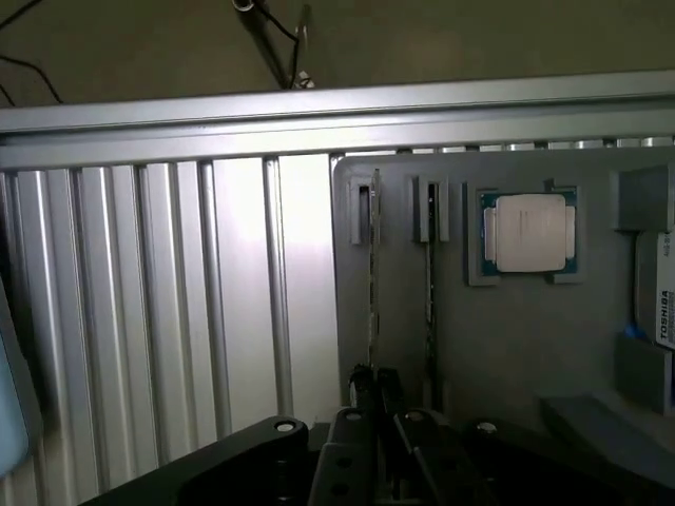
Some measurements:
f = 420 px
Operator: Compute the depth of the dull brown backdrop at column 475, row 41 in camera coordinates. Measure in centimeters.
Robot: 106.6cm
Operator: Estimate, in the real 3D scene, the distance from the dull brown backdrop at column 475, row 41 to the flat edge rail at column 315, row 105. Measure in centimeters.
Robot: 102.0cm
Operator: What's the depth to the flat edge rail at column 315, row 105 (centimeters)?
Robot: 24.1cm
Operator: Looking at this photo, what's the depth of the spot at pixel column 558, row 336 (centimeters)?
Robot: 23.9cm
Operator: Taking depth into account, what's the distance between the spot at pixel column 558, row 336 and the spot at pixel column 151, row 343 (centimeters)?
Robot: 24.3cm
Operator: Depth reading at the spot at pixel column 68, row 463 (centimeters)?
Robot: 25.9cm
Operator: Guess how far the spot at pixel column 199, row 16 is from the lens. Measure in centimeters.
Robot: 108.1cm
Operator: For this image, determine the depth of the spot at pixel column 625, row 42. Measure in centimeters.
Robot: 105.6cm
